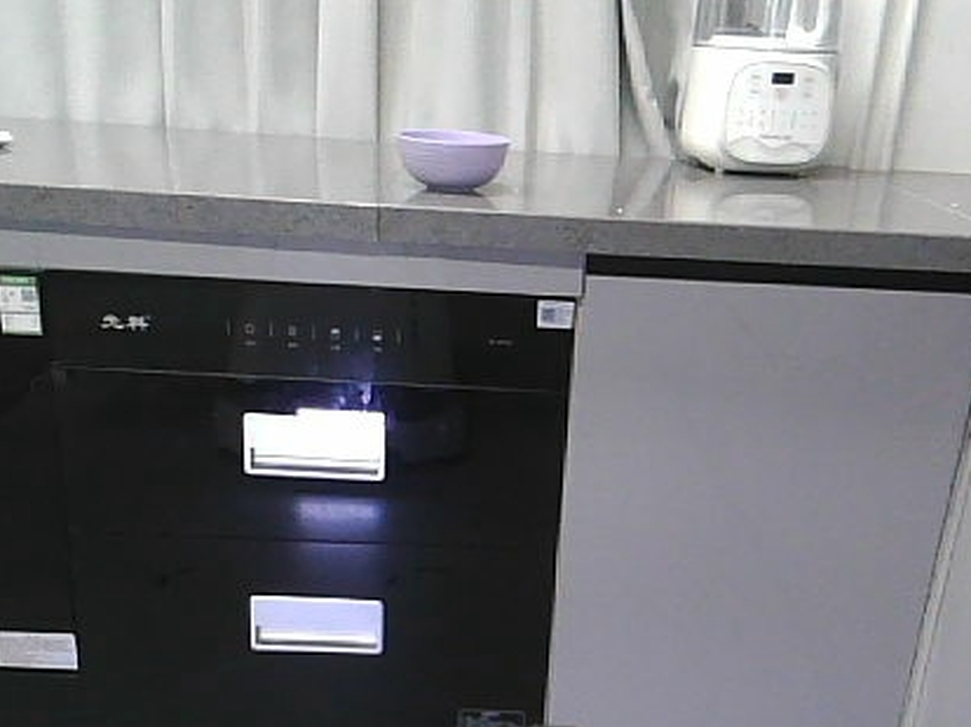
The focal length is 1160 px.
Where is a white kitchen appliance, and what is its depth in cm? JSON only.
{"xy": [761, 73], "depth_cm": 157.4}
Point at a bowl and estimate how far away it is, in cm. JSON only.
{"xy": [449, 160], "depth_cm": 129.4}
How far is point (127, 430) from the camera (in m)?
1.335
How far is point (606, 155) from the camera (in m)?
1.810
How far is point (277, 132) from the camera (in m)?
1.794
